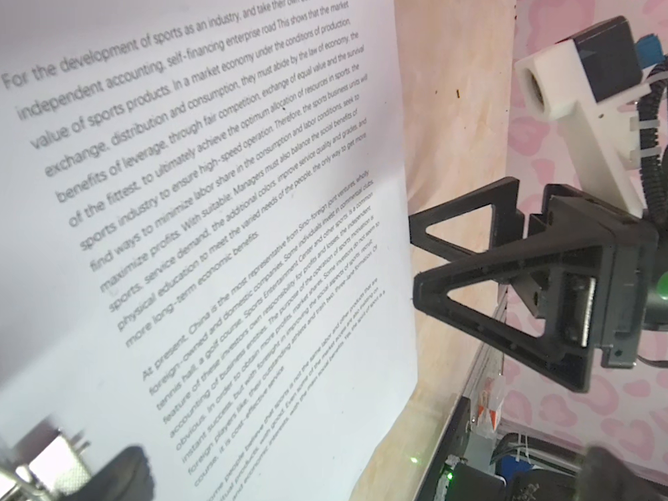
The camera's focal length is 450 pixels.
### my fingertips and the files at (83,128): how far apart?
9.9 cm

